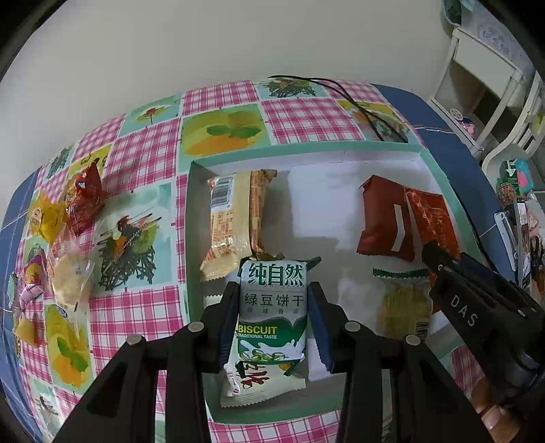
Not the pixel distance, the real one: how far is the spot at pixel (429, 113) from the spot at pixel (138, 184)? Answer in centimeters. About 58.9 cm apart.
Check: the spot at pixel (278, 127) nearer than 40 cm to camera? yep
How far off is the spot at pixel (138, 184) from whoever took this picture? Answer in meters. Looks like 0.217 m.
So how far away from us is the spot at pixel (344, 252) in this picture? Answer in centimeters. Approximately 18.2 cm.
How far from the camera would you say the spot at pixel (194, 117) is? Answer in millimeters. The spot at pixel (194, 117) sits about 263 mm away.
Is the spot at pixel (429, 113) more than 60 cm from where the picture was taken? nope
